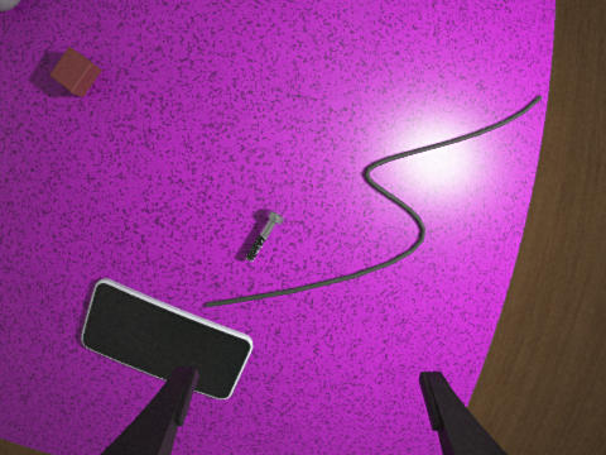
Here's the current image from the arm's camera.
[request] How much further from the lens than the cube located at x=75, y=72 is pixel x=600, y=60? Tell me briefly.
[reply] Measured from the camera, pixel x=600, y=60 sits behind the cube located at x=75, y=72 by 928 millimeters.
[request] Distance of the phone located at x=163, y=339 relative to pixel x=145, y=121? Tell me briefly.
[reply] The actual distance between pixel x=145, y=121 and the phone located at x=163, y=339 is close to 179 millimeters.
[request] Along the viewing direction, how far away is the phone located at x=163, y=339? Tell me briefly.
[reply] Relative to the camera, the phone located at x=163, y=339 sits at a depth of 318 millimeters.
